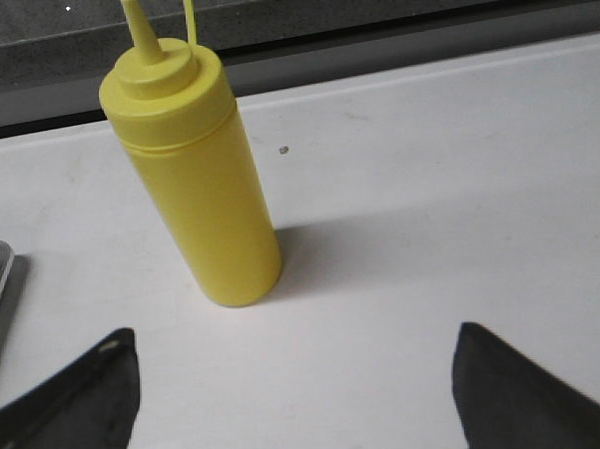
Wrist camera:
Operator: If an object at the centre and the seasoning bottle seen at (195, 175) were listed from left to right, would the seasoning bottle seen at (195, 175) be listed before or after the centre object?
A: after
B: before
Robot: B: before
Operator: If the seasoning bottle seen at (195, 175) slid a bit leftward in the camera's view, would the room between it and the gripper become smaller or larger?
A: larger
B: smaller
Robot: A: larger
